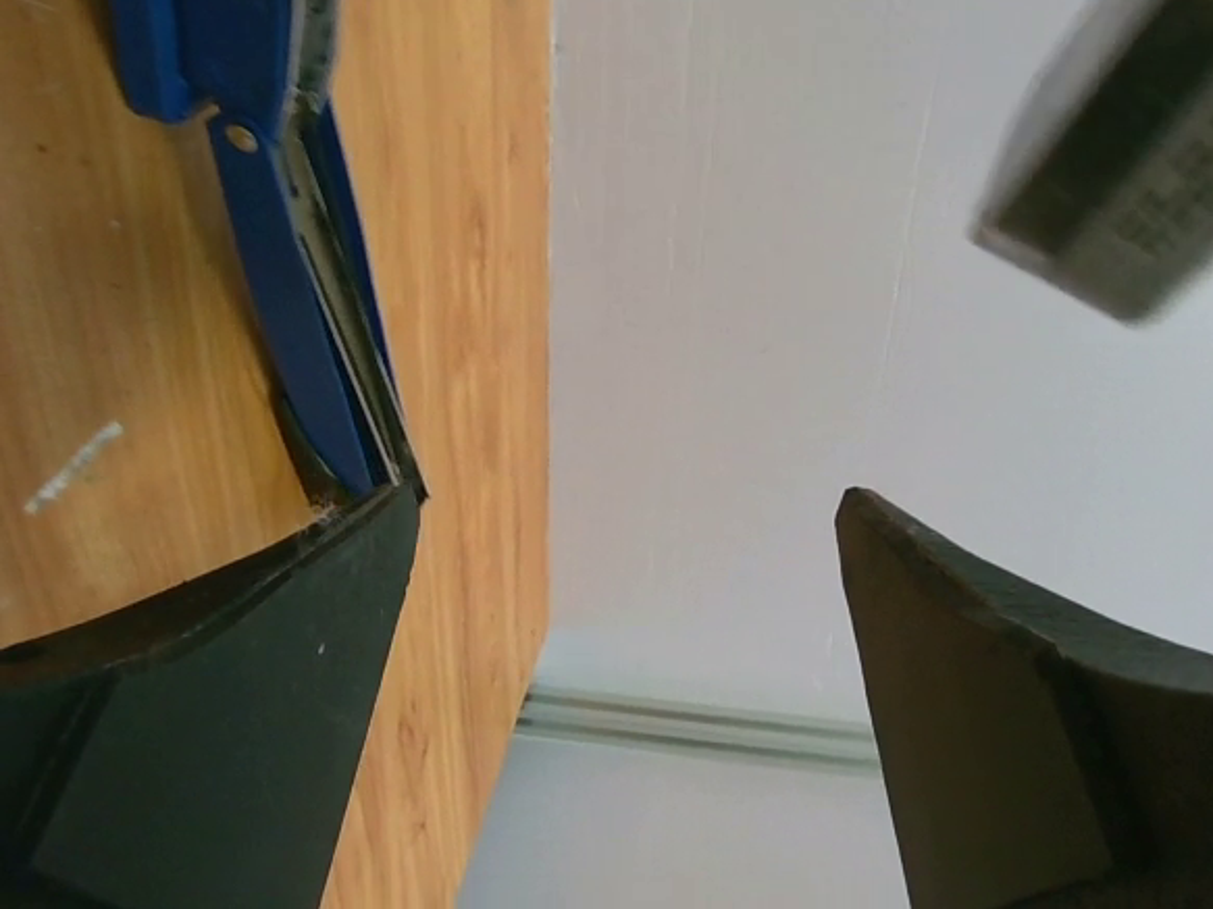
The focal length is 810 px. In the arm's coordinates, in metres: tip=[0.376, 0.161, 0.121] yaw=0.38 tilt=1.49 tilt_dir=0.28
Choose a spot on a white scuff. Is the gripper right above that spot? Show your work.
White scuff: at (57, 483)
Going straight down, the gripper lands at: (66, 465)
Error right in the image ≈ -0.004 m
Error up in the image ≈ 0.000 m
Image right, in the arm's axes = (cos(yaw), sin(yaw)) = (cos(0.38), sin(0.38)) = (0.929, 0.371)
Image up, in the arm's axes = (-sin(yaw), cos(yaw)) = (-0.371, 0.929)
Move = error right · image right + error up · image up = -0.004 · (0.929, 0.371) + 0.000 · (-0.371, 0.929) = (-0.004, -0.001) m
Target = tip + move = (0.376, 0.161) + (-0.004, -0.001) = (0.372, 0.160) m
Distance to move = √((-0.004)² + (-0.001)²) = 0.004 m
Lined up (within 0.02 m)? 0.004 < 0.02, so yes
